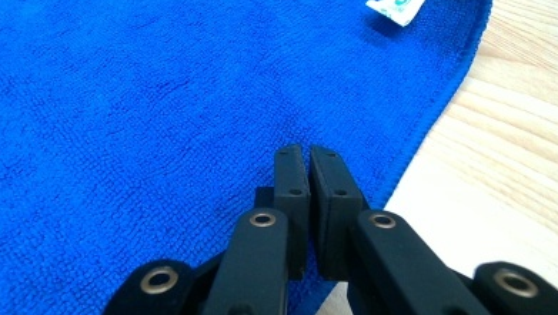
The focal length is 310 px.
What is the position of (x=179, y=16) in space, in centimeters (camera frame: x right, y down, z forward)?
(-5.1, -7.2, 15.8)

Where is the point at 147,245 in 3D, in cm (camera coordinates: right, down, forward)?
(-3.8, 2.6, 9.0)

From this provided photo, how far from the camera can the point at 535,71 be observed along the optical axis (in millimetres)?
150

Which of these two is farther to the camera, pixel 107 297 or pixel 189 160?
pixel 189 160

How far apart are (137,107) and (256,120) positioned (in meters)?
0.051

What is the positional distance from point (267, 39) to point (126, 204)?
98mm

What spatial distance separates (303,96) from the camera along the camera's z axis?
5.29 inches

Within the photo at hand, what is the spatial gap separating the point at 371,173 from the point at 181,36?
11.1 cm

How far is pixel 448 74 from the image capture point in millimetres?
141

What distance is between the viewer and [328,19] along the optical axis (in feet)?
0.521

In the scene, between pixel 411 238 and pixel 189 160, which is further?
pixel 189 160

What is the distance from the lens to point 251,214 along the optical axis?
72mm

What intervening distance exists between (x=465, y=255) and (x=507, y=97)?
0.082 m

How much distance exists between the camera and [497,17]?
6.68 inches

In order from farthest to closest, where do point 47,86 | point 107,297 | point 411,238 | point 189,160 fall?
point 47,86 → point 189,160 → point 107,297 → point 411,238

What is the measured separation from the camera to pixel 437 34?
14.9 cm

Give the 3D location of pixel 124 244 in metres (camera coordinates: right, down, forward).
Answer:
(-0.045, 0.025, 0.090)

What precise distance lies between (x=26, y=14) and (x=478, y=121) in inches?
8.75

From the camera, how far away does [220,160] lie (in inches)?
4.19

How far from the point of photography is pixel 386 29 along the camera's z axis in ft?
0.509

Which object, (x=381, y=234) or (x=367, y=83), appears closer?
(x=381, y=234)

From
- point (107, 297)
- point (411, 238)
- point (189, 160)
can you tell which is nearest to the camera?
point (411, 238)

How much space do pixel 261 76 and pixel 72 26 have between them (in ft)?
0.330
